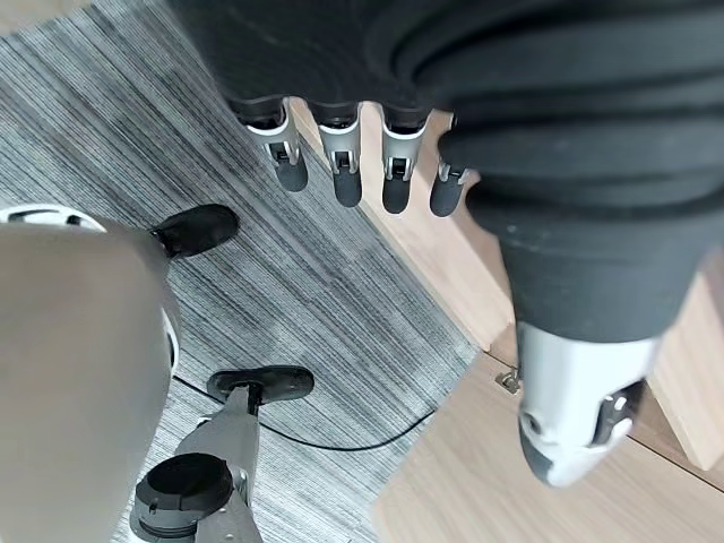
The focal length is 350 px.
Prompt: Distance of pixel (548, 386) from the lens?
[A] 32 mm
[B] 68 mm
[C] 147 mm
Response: B

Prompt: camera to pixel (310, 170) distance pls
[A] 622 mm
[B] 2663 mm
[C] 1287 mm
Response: A

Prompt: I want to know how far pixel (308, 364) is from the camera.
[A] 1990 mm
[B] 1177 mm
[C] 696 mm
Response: C

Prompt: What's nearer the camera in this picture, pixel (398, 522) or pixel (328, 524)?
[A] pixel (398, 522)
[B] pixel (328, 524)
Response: A

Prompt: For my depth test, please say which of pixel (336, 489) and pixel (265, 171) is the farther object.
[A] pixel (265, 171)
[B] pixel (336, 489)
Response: B

